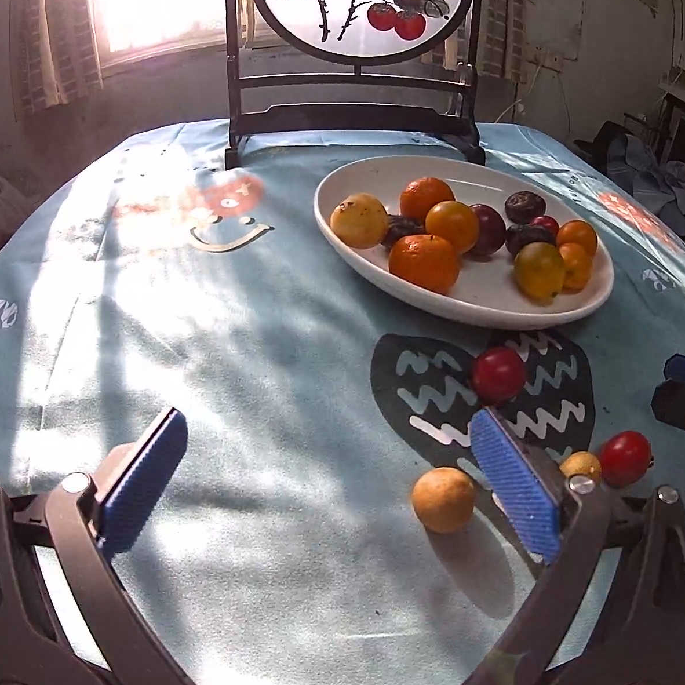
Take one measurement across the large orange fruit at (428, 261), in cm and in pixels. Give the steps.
Physical span ≈ 4.5 cm
Opposite edges: (391, 249), (459, 271)
Span in pixels = √((459 - 391)² + (271 - 249)²) = 71 px
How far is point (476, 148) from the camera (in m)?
0.45
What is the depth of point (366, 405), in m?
0.18
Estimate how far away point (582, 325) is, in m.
0.21
